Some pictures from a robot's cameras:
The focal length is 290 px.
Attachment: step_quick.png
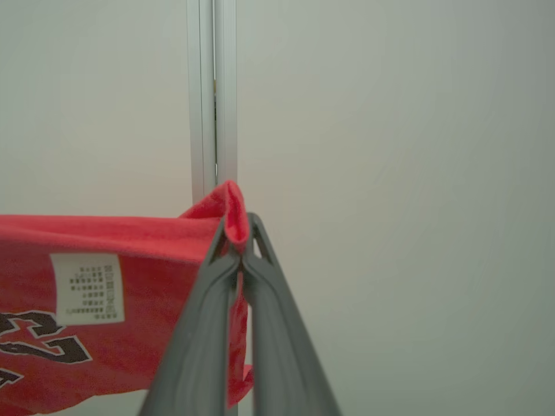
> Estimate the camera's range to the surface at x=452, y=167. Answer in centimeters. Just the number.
46.5
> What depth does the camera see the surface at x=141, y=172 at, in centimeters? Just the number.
44.5
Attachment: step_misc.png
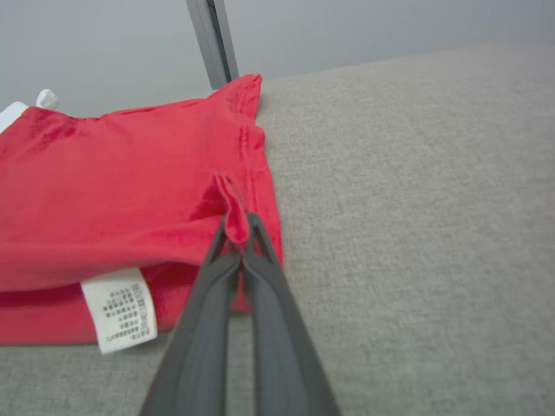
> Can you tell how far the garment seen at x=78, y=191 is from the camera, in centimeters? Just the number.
19.2
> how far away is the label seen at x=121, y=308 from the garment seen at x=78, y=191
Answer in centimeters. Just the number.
13.0
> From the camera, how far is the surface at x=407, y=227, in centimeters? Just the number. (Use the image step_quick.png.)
47.4
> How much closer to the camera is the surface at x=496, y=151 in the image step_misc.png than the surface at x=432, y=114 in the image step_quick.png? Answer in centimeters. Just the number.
27.6
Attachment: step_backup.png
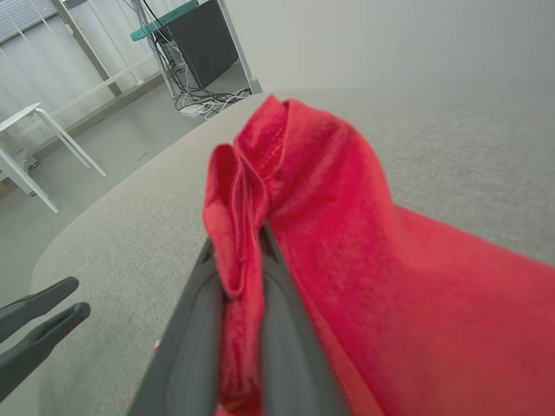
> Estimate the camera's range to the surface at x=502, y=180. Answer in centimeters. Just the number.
22.5
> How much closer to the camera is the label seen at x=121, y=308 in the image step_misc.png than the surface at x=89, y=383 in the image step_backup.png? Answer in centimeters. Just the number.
7.2
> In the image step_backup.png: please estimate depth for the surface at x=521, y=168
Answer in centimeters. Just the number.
23.1
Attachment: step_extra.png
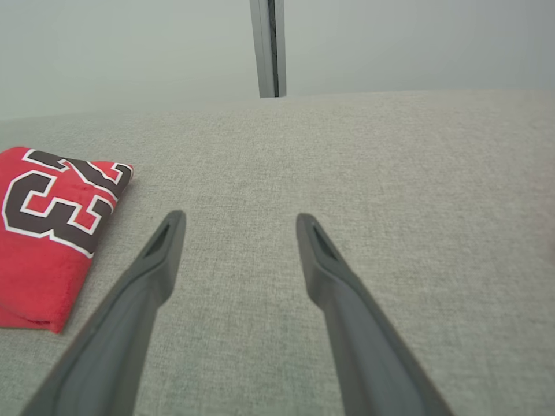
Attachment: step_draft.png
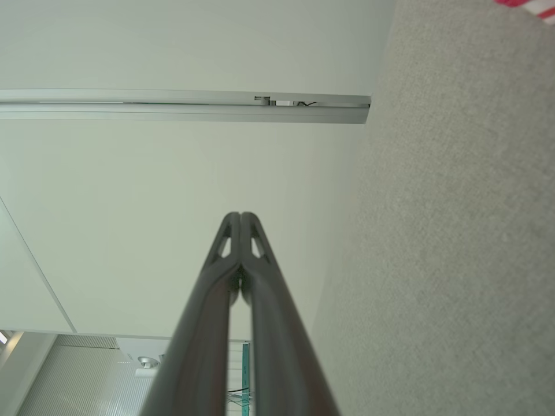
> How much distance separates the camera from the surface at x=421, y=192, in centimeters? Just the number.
24.6
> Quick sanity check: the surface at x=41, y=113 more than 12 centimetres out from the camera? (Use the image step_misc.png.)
Yep.
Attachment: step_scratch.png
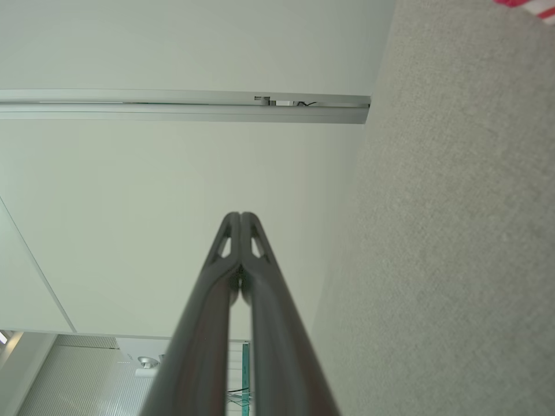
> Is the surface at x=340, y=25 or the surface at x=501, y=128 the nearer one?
surface at x=501, y=128
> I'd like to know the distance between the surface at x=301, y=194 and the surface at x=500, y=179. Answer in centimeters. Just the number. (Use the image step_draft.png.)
63.7
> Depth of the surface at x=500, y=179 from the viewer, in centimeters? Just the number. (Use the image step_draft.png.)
17.2
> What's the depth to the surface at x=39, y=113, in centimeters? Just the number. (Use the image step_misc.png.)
27.0
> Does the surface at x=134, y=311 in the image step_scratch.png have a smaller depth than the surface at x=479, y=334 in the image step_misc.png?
Nope.
